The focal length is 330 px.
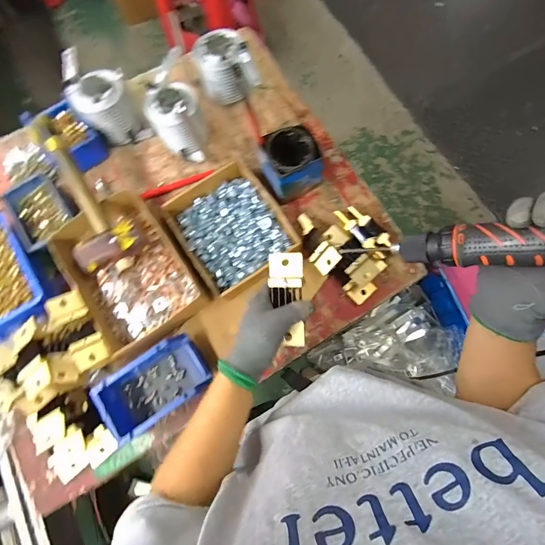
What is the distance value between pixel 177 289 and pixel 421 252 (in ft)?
1.480

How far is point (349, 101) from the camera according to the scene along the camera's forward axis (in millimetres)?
1505

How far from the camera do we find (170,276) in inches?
25.07

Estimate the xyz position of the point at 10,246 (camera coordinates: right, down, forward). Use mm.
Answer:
(-468, -48, 629)

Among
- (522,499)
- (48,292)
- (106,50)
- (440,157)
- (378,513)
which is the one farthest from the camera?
(106,50)

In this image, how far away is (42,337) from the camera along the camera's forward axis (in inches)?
22.01

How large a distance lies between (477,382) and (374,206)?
15.53 inches

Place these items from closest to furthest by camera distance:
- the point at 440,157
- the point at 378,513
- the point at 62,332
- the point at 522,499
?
the point at 522,499, the point at 378,513, the point at 62,332, the point at 440,157

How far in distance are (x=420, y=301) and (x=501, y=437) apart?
3.815 ft

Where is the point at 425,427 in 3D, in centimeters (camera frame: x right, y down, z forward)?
(12.8, 12.9, 27.4)

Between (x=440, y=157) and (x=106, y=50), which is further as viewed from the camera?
(x=106, y=50)

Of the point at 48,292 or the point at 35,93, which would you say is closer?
the point at 48,292

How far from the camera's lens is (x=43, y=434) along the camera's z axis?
543mm

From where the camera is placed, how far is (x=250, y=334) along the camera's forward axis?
400 millimetres

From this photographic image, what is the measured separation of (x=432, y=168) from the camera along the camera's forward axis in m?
1.574

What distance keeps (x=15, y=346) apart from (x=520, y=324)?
69.8 cm

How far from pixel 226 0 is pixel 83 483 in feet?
5.338

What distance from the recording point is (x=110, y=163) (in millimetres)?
733

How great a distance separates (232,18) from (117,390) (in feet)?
4.865

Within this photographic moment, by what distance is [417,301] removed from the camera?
4.381ft

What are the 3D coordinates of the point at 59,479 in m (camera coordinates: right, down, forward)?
(-0.347, 0.338, 0.574)

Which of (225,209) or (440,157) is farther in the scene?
(440,157)

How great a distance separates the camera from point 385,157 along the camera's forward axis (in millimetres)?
1511
